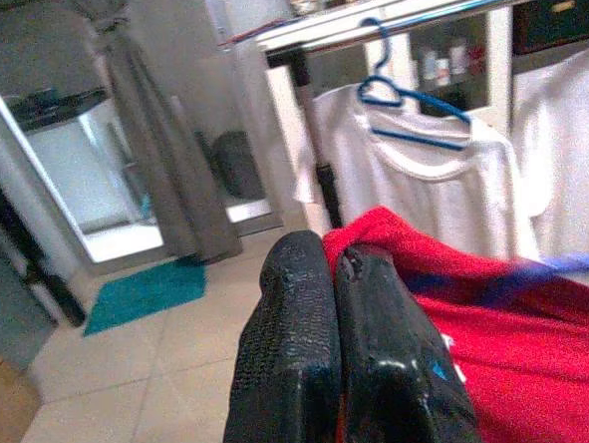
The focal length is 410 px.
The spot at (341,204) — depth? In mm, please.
644 millimetres.
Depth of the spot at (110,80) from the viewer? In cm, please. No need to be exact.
Depth: 133 centimetres.
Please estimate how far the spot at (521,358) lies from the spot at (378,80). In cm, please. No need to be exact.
Just about 47 centimetres.
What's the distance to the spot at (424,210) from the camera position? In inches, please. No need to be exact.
It's 22 inches away.
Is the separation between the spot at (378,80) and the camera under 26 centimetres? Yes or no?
no
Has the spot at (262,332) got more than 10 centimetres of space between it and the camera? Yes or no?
no
